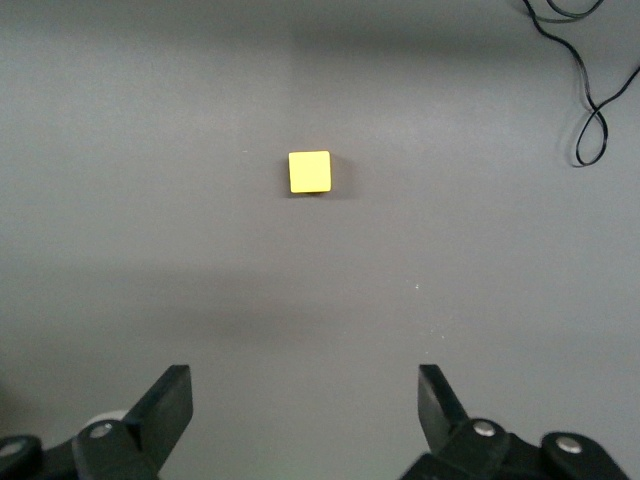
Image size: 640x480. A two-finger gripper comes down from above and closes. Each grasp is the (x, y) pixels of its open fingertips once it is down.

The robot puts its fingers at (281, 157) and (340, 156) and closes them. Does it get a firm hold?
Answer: Yes

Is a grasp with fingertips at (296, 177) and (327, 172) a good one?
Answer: No

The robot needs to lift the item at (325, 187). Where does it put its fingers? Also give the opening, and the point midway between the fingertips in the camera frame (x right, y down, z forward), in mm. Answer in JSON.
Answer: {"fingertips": [[285, 174], [337, 170]], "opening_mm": 70, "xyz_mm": [-15, -92, 515]}

